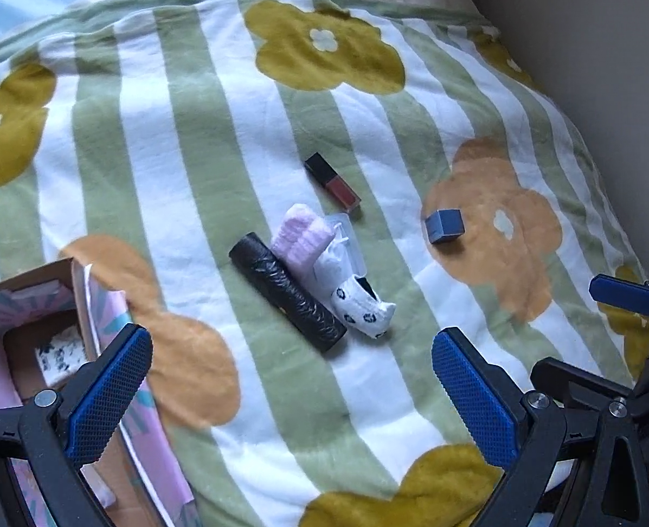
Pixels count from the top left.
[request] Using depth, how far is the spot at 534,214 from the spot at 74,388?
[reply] The distance separating the spot at 534,214 and the spot at 74,388 is roughly 23.8 inches.
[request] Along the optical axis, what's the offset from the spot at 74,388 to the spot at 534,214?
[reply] The difference in camera distance, the spot at 534,214 minus the spot at 74,388, is 16.4 inches.
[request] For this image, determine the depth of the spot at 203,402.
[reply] In camera coordinates, the spot at 203,402 has a depth of 11.8 inches.
